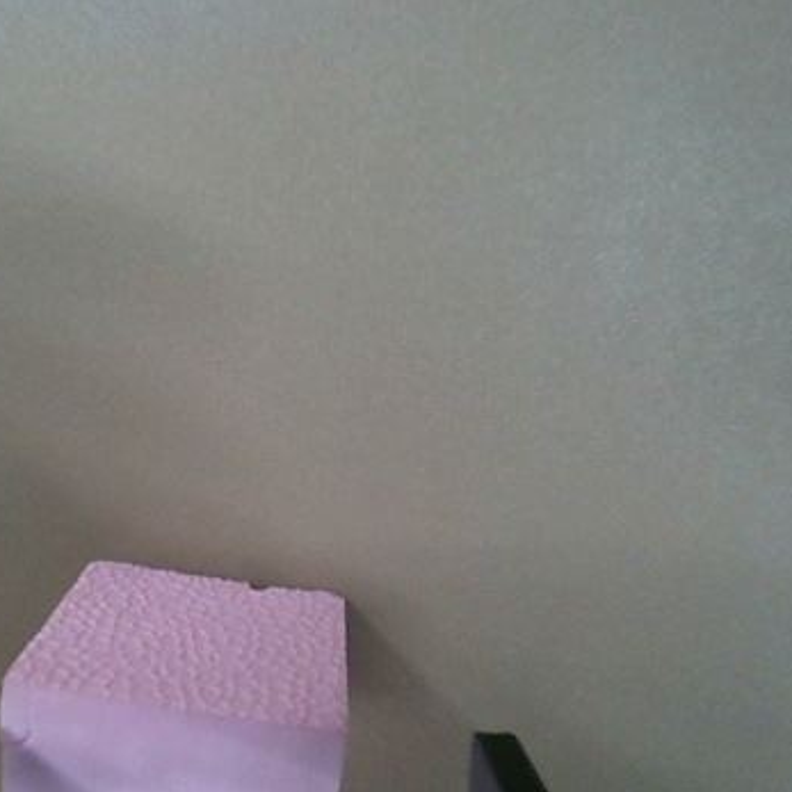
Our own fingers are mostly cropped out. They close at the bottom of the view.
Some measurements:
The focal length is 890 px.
**Question:** Find the offset of the pink block at (x=176, y=704) from the fingertip point, expressed in the gripper frame. No need to be exact.
**Answer:** To get to the pink block at (x=176, y=704): 0cm left, 2cm up and 2cm back.

